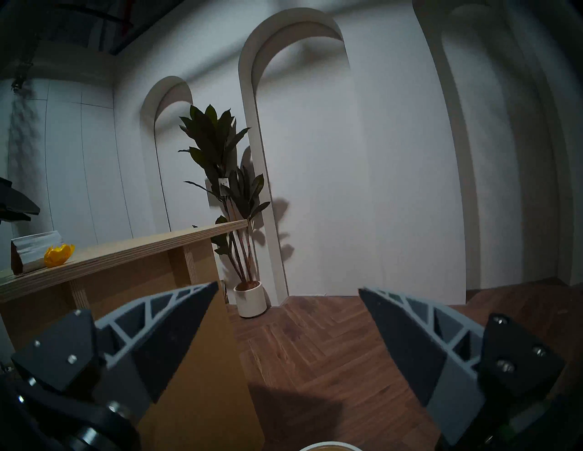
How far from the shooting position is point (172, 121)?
7.020 feet

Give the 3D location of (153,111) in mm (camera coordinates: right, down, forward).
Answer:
(-1458, -1238, 2187)

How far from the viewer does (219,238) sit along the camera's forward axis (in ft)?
4.988

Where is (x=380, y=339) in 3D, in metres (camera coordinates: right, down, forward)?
(0.479, 0.593, 1.091)

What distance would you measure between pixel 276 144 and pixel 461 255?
1489 mm

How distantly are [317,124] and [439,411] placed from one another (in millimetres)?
1743

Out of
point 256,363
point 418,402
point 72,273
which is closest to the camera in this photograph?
point 72,273

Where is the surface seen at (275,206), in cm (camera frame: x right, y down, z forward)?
(-10.9, -15.6, 183.0)

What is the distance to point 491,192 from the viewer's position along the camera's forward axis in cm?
121.9

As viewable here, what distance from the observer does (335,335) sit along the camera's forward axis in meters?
1.205

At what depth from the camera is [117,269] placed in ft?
1.105

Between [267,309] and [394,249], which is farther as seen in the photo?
[267,309]

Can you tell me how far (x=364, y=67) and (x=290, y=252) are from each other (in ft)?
4.625

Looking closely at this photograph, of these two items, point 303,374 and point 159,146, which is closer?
point 303,374

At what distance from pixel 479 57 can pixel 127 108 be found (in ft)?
10.428

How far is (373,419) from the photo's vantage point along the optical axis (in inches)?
25.43

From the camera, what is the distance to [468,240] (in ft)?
4.321

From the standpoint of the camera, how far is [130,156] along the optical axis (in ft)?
7.120

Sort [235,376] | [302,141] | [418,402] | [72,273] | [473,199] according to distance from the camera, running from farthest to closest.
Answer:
[302,141] > [473,199] > [418,402] > [235,376] > [72,273]

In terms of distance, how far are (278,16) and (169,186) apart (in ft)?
6.117

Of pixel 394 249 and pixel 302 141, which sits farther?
pixel 302 141

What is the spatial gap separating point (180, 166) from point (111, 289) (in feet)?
6.995

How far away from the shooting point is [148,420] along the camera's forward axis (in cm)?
32.2
